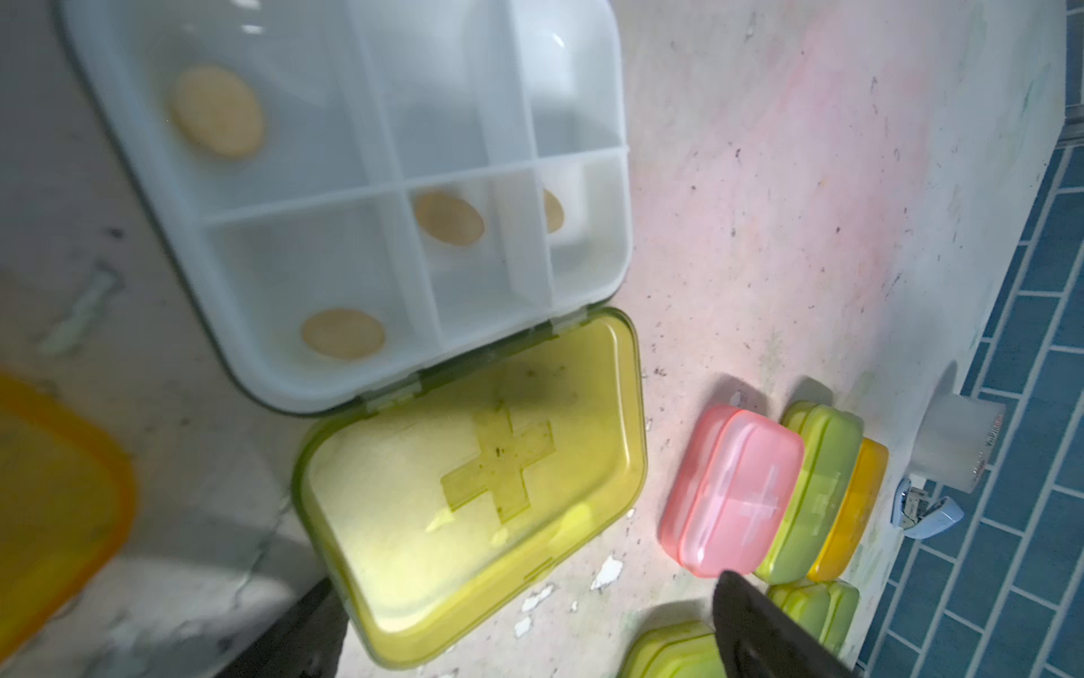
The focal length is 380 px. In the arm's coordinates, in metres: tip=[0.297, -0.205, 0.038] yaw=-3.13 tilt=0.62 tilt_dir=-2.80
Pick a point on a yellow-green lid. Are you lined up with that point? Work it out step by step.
Yellow-green lid: at (453, 488)
Spot straight below the gripper: (484, 522)
Offset right in the image ≈ -0.008 m
Offset up in the image ≈ 0.013 m
Image right, in the arm's axes = (cos(yaw), sin(yaw)) = (cos(-3.13), sin(-3.13)) = (-1.000, -0.012)
Image up, in the arm's axes = (-sin(yaw), cos(yaw)) = (0.012, -1.000)
Move = offset right × image right + offset up × image up = -0.008 × (-1.000, -0.012) + 0.013 × (0.012, -1.000) = (0.008, -0.013) m
New position = tip + move = (0.297, -0.205) + (0.008, -0.013) = (0.305, -0.218) m
Distance to move = √(0.008² + (-0.013)²) = 0.015 m
Lined up (within 0.02 m)? 0.015 < 0.02, so yes
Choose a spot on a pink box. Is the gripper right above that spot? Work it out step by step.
Pink box: at (739, 469)
Spot straight below the gripper: (484, 522)
Offset right in the image ≈ 0.108 m
Offset up in the image ≈ -0.010 m, after correcting for the viewing angle (in raw pixels, the point is above the landing spot)
Image right, in the arm's axes = (cos(yaw), sin(yaw)) = (cos(-3.13), sin(-3.13)) = (-1.000, -0.012)
Image up, in the arm's axes = (-sin(yaw), cos(yaw)) = (0.012, -1.000)
Move = offset right × image right + offset up × image up = 0.108 × (-1.000, -0.012) + (-0.010) × (0.012, -1.000) = (-0.108, 0.009) m
New position = tip + move = (0.297, -0.205) + (-0.108, 0.009) = (0.189, -0.196) m
Distance to move = √((-0.108)² + 0.009²) = 0.108 m
Lined up (within 0.02 m)? 0.108 ≥ 0.02, so no
